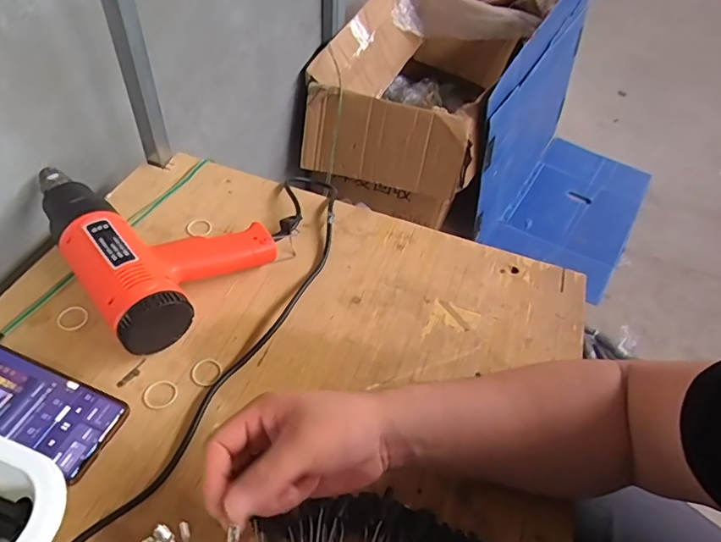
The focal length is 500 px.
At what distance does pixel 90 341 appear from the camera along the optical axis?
50.1 centimetres

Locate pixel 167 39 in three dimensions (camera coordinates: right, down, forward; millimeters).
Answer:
(-301, -362, 779)

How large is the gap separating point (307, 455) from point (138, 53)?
0.501m

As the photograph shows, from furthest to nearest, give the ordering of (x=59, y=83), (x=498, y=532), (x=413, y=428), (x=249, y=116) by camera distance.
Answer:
(x=249, y=116)
(x=59, y=83)
(x=498, y=532)
(x=413, y=428)

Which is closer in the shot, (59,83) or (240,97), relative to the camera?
(59,83)

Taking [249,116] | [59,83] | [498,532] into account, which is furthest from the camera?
[249,116]

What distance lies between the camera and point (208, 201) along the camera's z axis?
0.646 metres

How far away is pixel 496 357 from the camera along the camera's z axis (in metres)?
0.525

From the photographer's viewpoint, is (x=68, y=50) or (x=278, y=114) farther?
(x=278, y=114)

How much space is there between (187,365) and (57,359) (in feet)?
0.403

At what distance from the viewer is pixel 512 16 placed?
1.676m

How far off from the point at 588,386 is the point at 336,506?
0.743 feet

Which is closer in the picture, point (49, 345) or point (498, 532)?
point (498, 532)

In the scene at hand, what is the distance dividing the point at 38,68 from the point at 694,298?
166.2cm

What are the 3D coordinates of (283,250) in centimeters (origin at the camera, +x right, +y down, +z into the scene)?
(-9.2, -2.5, 59.7)

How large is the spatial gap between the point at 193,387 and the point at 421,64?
65.20 inches

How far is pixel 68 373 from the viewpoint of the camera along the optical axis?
1.553 feet

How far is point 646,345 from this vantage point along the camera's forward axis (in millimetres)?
1373

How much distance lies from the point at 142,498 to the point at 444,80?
163.9 cm

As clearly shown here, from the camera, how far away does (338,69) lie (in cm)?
138.9

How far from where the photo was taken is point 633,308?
4.795 feet

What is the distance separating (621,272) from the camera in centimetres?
159.1

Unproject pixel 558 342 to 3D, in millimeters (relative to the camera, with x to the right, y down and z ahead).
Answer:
(212, 77, 534)
